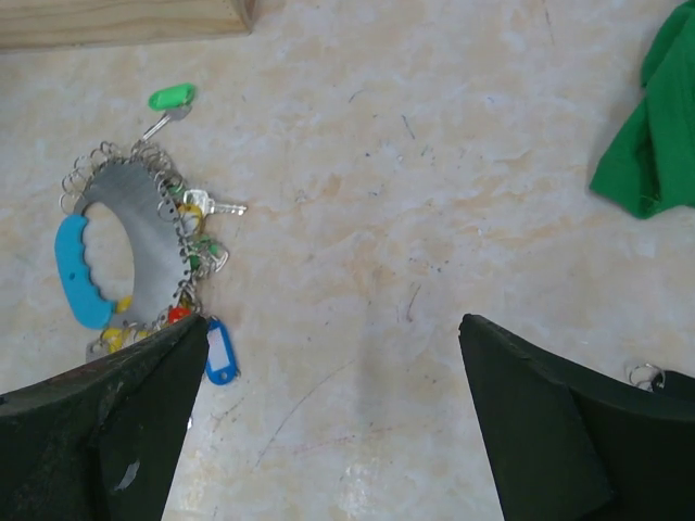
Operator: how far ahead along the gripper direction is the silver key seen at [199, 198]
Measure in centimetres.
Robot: 19.0 centimetres
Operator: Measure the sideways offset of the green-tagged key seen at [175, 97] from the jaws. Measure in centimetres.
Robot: 15.4 centimetres left
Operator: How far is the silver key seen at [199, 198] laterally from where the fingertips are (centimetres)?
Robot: 11.9 centimetres left
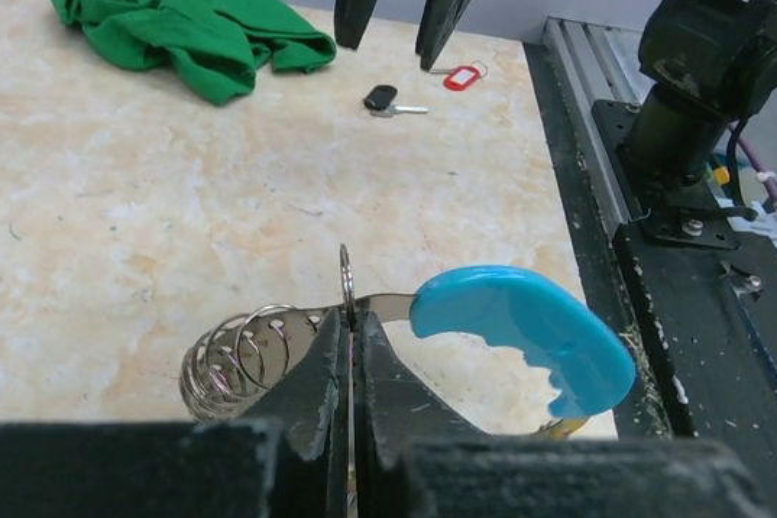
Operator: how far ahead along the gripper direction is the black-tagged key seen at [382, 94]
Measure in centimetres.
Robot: 35.8 centimetres
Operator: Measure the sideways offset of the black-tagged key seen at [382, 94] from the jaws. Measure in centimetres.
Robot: 2.5 centimetres right
